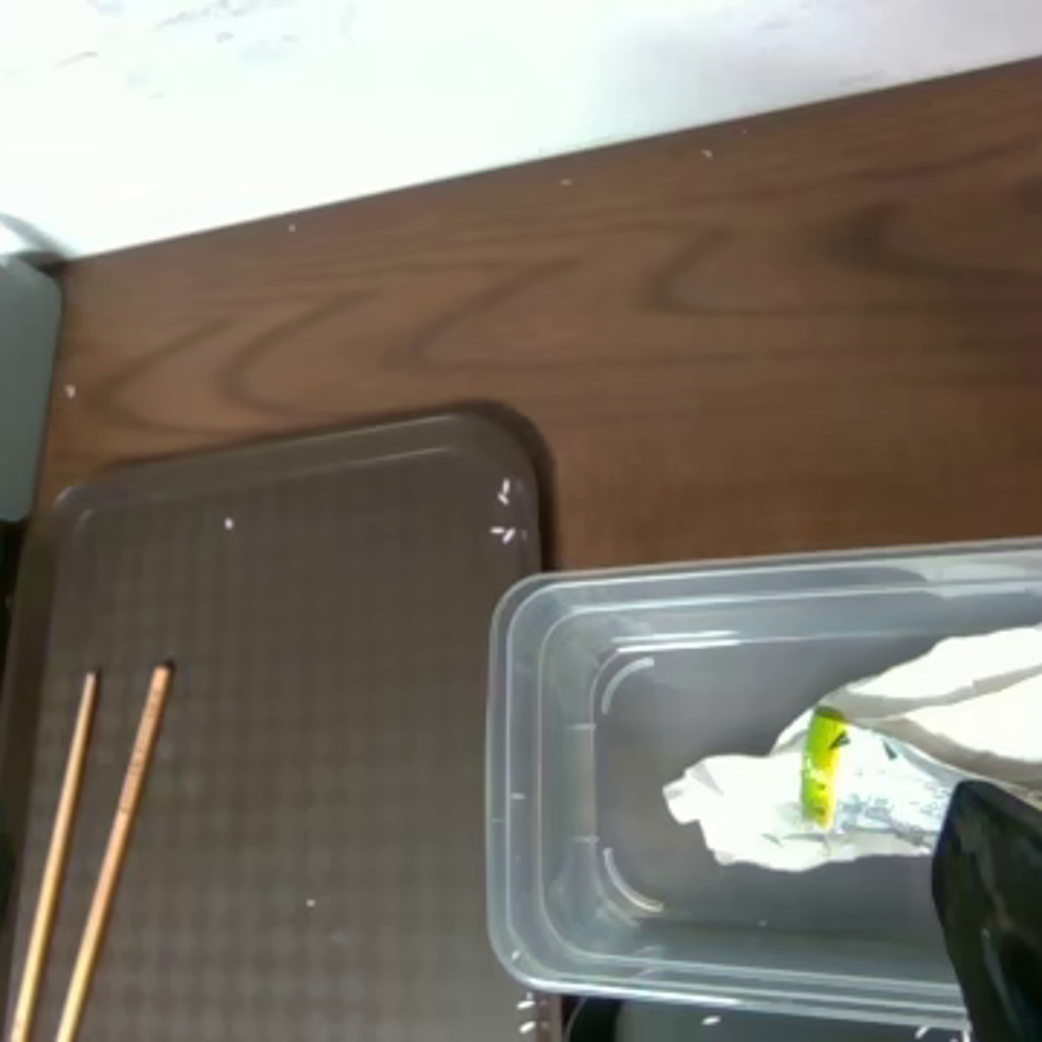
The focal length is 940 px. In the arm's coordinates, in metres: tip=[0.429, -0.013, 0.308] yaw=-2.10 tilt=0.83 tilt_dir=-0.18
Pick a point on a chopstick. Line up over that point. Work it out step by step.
Chopstick: pixel (163, 670)
Where the gripper would land: (735, 853)
Offset right in the image: about -0.279 m
Offset up in the image: about 0.086 m
Image right, in the arm's axes = (cos(yaw), sin(yaw)) = (cos(-2.10), sin(-2.10)) = (-0.505, -0.863)
Image up, in the arm's axes = (-sin(yaw), cos(yaw)) = (0.863, -0.505)
Move = offset right * image right + offset up * image up = -0.279 * (-0.505, -0.863) + 0.086 * (0.863, -0.505) = (0.215, 0.197) m
New position = tip + move = (0.429, -0.013) + (0.215, 0.197) = (0.644, 0.184) m
Distance to move = sqrt(0.215^2 + 0.197^2) = 0.292 m
Lined up already (within 0.02 m)? 0.292 >= 0.02, so no
